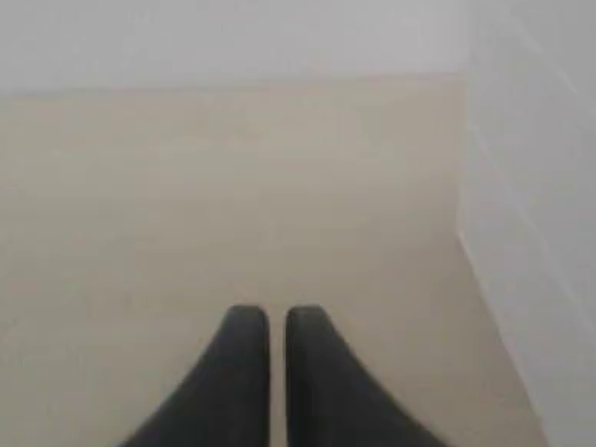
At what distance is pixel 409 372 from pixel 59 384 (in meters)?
0.18

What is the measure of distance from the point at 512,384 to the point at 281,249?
16.7 centimetres

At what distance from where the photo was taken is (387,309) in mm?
430

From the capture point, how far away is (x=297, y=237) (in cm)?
49.3

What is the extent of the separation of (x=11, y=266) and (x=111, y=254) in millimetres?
62

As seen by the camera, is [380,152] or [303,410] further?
[380,152]

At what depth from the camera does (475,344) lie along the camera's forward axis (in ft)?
1.32

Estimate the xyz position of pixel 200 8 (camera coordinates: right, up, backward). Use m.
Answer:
(-0.088, 0.193, -0.669)

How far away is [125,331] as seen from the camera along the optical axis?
422 mm

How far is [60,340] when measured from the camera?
1.368 feet

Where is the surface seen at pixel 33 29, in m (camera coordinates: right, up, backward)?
(-0.238, 0.174, -0.667)

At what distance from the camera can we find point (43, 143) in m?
0.62

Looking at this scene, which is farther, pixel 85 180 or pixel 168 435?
pixel 85 180

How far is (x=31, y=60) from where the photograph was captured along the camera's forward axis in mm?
683

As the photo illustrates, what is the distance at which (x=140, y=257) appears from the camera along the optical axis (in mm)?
480

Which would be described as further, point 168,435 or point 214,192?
point 214,192

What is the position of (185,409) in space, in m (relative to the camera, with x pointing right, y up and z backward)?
(-0.013, -0.021, -0.086)

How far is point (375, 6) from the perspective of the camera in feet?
2.23

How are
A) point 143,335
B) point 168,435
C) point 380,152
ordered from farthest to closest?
point 380,152 > point 143,335 > point 168,435

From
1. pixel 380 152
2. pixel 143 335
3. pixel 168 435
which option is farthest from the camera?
pixel 380 152

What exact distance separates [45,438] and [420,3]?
496 mm

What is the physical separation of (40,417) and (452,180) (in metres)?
0.32

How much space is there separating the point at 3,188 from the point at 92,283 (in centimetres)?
15.3
